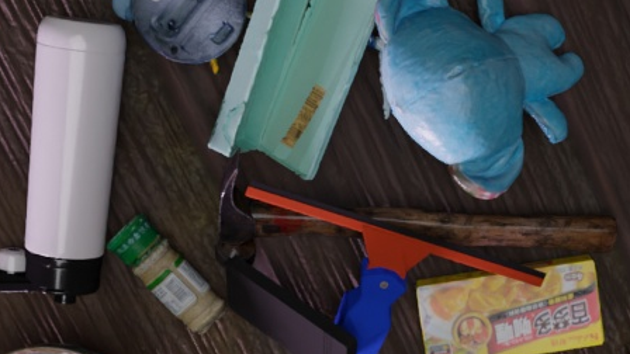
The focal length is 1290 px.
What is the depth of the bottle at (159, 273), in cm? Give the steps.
Edges: (122, 227), (213, 323)
Actual size: about 11.1 cm
Apparent size = sqrt((213 - 122)^2 + (323 - 227)^2) = 132 px
Distance = focal length * actual size / apparent size = 1290 * 11.1 / 132 = 108.5 cm
